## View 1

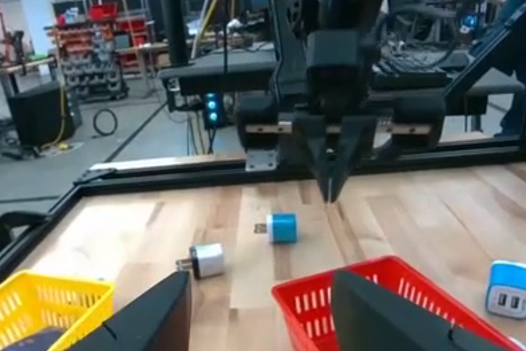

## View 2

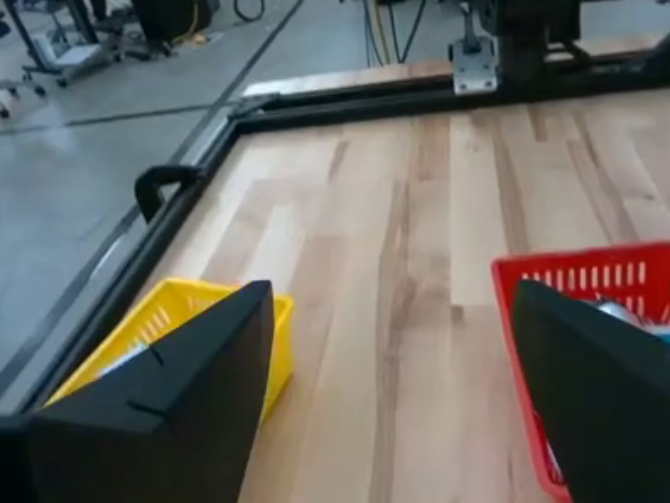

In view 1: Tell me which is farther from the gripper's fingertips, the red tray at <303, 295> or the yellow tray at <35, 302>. yellow tray
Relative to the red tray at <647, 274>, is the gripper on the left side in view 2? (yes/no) Yes
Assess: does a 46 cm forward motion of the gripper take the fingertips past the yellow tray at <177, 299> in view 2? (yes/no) Yes
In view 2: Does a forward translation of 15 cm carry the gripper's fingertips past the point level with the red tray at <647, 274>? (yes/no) No
